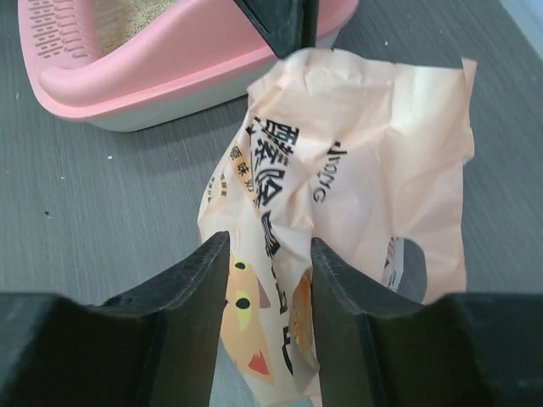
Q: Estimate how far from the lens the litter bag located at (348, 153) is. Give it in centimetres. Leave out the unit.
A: 18.1
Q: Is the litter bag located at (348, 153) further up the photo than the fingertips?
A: yes
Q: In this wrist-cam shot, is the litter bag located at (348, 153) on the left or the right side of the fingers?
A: right
